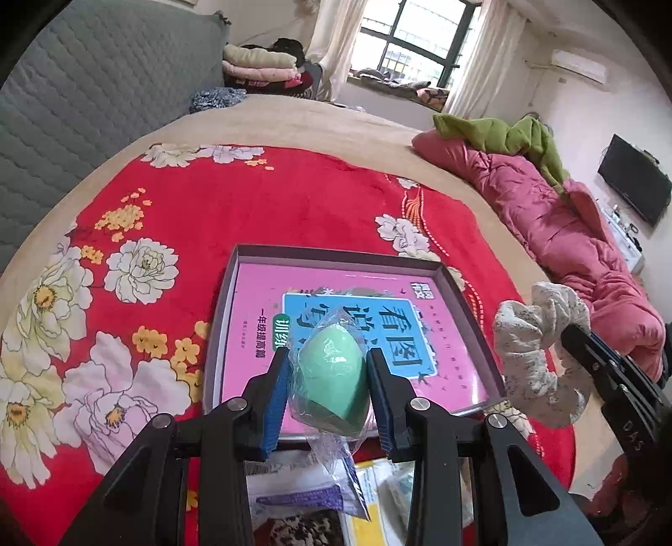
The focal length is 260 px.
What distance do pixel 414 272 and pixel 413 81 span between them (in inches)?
119.18

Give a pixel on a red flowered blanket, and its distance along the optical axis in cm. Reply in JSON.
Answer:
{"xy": [252, 202], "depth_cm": 40.3}

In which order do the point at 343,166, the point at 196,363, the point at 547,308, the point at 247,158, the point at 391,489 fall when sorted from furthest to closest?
the point at 343,166, the point at 247,158, the point at 196,363, the point at 391,489, the point at 547,308

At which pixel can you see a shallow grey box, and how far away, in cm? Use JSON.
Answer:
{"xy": [336, 254], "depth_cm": 34.3}

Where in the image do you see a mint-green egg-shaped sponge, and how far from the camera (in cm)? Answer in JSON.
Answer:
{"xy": [332, 380], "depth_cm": 10.4}

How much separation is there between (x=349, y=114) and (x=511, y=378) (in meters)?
1.504

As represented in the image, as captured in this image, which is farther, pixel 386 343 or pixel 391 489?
pixel 386 343

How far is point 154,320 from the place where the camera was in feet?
0.736

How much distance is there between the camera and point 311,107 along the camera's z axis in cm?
116.9

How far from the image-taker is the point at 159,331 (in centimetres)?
21.9

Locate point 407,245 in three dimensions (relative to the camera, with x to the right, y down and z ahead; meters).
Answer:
(0.130, -0.073, 0.431)

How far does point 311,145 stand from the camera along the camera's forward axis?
0.680 meters

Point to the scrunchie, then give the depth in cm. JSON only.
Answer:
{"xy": [534, 336], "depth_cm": 12.1}

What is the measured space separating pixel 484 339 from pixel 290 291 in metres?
0.250

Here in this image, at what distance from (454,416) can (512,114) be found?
371.7 centimetres

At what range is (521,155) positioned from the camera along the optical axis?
2.515 feet

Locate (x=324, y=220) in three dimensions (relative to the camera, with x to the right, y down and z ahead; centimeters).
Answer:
(-1.2, -11.1, 41.7)

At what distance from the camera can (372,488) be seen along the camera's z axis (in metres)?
0.151

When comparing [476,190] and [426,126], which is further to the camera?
[426,126]

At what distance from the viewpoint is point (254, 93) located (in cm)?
128.4

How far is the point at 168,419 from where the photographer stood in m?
0.063
